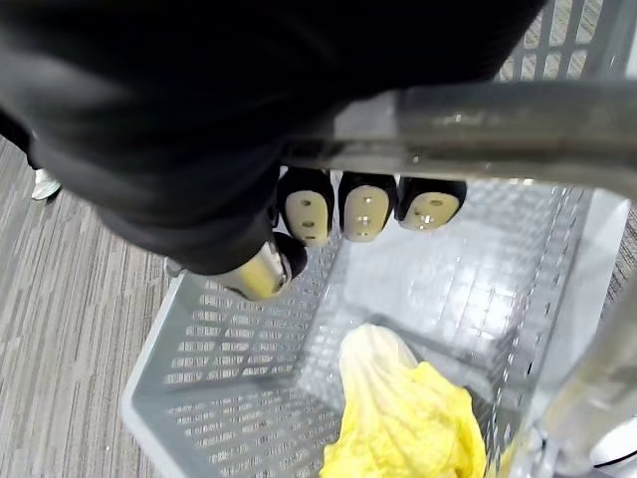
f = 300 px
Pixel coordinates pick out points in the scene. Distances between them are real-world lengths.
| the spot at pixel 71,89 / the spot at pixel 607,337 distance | 5.2 inches. |
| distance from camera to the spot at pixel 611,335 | 3.1 inches. |
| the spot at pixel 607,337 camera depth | 3.2 inches. |
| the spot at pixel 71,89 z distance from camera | 1.7 inches. |
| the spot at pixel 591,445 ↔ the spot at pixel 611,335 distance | 2.8 inches. |
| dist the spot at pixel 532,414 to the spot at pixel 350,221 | 5.3 inches. |
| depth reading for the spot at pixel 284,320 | 14.2 inches. |
